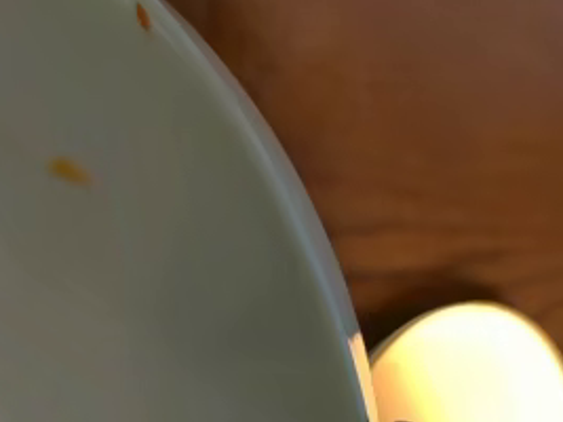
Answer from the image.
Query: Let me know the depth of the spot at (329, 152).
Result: About 340 mm.
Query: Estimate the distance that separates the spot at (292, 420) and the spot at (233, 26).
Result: About 249 mm.
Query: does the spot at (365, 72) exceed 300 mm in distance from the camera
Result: Yes.
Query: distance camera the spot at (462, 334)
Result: About 348 mm.
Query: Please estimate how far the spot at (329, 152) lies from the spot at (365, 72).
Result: About 53 mm.
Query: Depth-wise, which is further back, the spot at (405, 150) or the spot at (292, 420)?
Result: The spot at (405, 150).
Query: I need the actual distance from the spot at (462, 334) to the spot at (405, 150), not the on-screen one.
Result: About 103 mm.
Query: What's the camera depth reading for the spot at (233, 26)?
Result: About 321 mm.
